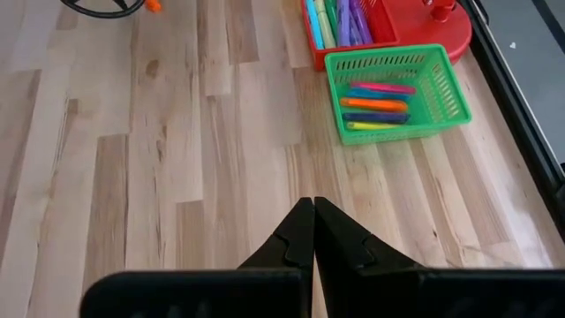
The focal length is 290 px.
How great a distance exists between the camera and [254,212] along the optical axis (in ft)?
1.102

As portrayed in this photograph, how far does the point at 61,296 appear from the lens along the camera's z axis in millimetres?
300

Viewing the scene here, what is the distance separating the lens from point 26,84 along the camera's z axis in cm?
39.3

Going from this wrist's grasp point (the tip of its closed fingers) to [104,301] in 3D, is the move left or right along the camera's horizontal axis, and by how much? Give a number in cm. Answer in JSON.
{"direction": "left", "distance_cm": 3.4}

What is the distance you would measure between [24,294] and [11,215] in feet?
0.305

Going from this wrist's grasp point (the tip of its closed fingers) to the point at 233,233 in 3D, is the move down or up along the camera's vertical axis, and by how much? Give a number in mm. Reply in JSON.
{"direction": "down", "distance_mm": 68}

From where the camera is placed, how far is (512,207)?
13.45 inches

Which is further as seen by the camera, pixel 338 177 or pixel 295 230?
pixel 338 177

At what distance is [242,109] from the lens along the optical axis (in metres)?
0.385

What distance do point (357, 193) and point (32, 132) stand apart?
1.396 feet

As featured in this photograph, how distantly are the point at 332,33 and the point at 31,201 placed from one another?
0.447 meters

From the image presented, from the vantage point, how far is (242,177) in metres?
0.351

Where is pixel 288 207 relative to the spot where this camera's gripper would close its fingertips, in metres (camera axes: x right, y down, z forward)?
(-0.011, 0.040, 0.229)

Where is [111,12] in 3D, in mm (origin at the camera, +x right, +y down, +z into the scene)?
(-274, -225, 436)

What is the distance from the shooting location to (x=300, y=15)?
0.447 metres

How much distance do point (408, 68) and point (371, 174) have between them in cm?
15.6

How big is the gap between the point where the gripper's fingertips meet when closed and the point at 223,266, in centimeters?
24.3

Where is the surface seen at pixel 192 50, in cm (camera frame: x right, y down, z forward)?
(-14.1, -15.8, 41.8)

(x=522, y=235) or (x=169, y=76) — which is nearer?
(x=522, y=235)

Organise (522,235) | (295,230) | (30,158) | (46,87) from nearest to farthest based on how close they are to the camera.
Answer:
(295,230) < (522,235) < (30,158) < (46,87)

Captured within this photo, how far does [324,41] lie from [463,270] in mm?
416

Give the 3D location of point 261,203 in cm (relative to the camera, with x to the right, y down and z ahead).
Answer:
(-3.2, 5.4, 34.0)

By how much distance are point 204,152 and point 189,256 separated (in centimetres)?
12.5

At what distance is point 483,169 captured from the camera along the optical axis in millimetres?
359

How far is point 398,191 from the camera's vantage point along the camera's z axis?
0.347 m

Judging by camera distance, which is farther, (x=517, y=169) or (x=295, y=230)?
(x=517, y=169)

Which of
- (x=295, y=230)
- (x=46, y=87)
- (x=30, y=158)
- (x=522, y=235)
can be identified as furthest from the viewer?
(x=46, y=87)
